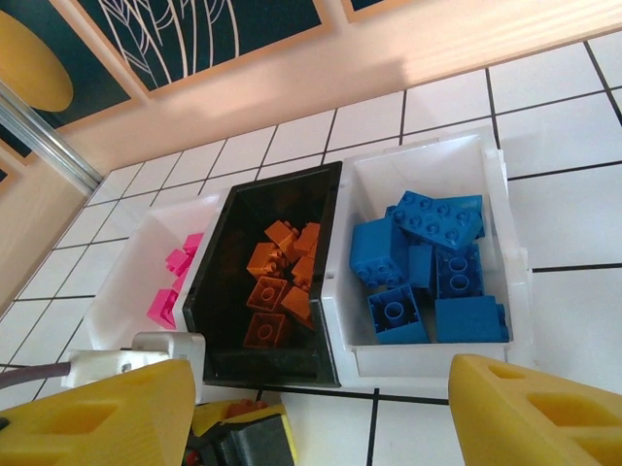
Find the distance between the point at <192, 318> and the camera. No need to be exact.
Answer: Approx. 30 centimeters.
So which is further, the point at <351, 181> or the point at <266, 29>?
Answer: The point at <266, 29>.
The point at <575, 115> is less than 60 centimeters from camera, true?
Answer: Yes.
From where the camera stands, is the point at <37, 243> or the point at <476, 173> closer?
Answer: The point at <476, 173>.
